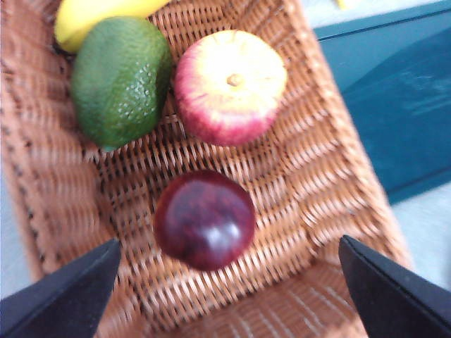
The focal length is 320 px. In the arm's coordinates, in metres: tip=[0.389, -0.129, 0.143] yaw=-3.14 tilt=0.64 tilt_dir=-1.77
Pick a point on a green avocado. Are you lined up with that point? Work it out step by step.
Green avocado: at (120, 79)
Spot straight below the gripper: (219, 249)
Gap right in the image: about -0.058 m
Gap up in the image: about 0.096 m
Image right, in the arm's axes = (cos(yaw), sin(yaw)) = (cos(-3.14), sin(-3.14)) = (-1.000, -0.002)
Image up, in the arm's axes = (-sin(yaw), cos(yaw)) = (0.002, -1.000)
Move = gap right * image right + gap up * image up = -0.058 * (-1.000, -0.002) + 0.096 * (0.002, -1.000) = (0.058, -0.096) m
New position = tip + move = (0.389, -0.129) + (0.058, -0.096) = (0.447, -0.225) m
Distance to move = sqrt(0.058^2 + (-0.096)^2) = 0.112 m
Lined up (within 0.02 m)? 0.112 >= 0.02, so no
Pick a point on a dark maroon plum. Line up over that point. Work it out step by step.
Dark maroon plum: at (205, 219)
Spot straight below the gripper: (219, 249)
Gap right in the image: about -0.008 m
Gap up in the image: about 0.016 m
Image right, in the arm's axes = (cos(yaw), sin(yaw)) = (cos(-3.14), sin(-3.14)) = (-1.000, -0.002)
Image up, in the arm's axes = (-sin(yaw), cos(yaw)) = (0.002, -1.000)
Move = gap right * image right + gap up * image up = -0.008 * (-1.000, -0.002) + 0.016 * (0.002, -1.000) = (0.008, -0.016) m
New position = tip + move = (0.389, -0.129) + (0.008, -0.016) = (0.397, -0.145) m
Distance to move = sqrt(0.008^2 + (-0.016)^2) = 0.018 m
Already lined up (within 0.02 m)? 0.018 < 0.02, so yes
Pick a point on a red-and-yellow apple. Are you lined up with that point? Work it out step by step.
Red-and-yellow apple: at (229, 84)
Spot straight below the gripper: (219, 249)
Gap right in the image: about 0.004 m
Gap up in the image: about 0.092 m
Image right, in the arm's axes = (cos(yaw), sin(yaw)) = (cos(-3.14), sin(-3.14)) = (-1.000, -0.002)
Image up, in the arm's axes = (-sin(yaw), cos(yaw)) = (0.002, -1.000)
Move = gap right * image right + gap up * image up = 0.004 * (-1.000, -0.002) + 0.092 * (0.002, -1.000) = (-0.004, -0.092) m
New position = tip + move = (0.389, -0.129) + (-0.004, -0.092) = (0.385, -0.221) m
Distance to move = sqrt((-0.004)^2 + (-0.092)^2) = 0.092 m
Lined up (within 0.02 m)? 0.092 >= 0.02, so no
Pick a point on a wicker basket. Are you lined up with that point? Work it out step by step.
Wicker basket: at (317, 177)
Spot straight below the gripper: (219, 249)
Gap right in the image: about 0.072 m
Gap up in the image: about 0.050 m
Image right, in the arm's axes = (cos(yaw), sin(yaw)) = (cos(-3.14), sin(-3.14)) = (-1.000, -0.002)
Image up, in the arm's axes = (-sin(yaw), cos(yaw)) = (0.002, -1.000)
Move = gap right * image right + gap up * image up = 0.072 * (-1.000, -0.002) + 0.050 * (0.002, -1.000) = (-0.072, -0.050) m
New position = tip + move = (0.389, -0.129) + (-0.072, -0.050) = (0.317, -0.179) m
Distance to move = sqrt((-0.072)^2 + (-0.050)^2) = 0.088 m
Lined up (within 0.02 m)? 0.088 >= 0.02, so no
